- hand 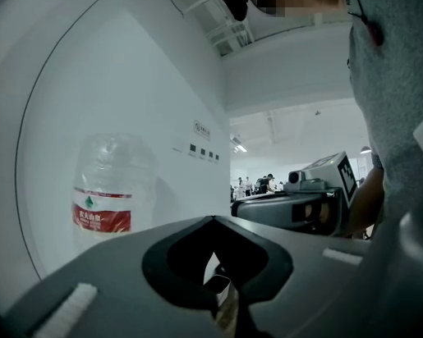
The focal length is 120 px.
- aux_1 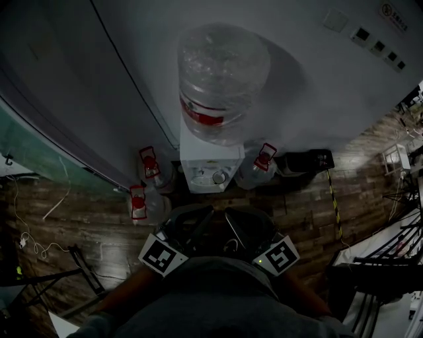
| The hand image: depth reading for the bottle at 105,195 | 0.8 ft |
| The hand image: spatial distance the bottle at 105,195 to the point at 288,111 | 13.0 ft |
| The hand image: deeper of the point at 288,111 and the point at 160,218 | the point at 288,111 |
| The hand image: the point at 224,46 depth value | 5.1 ft |
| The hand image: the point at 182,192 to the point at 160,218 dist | 0.7 ft |
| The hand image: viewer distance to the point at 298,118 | 10.1 ft |
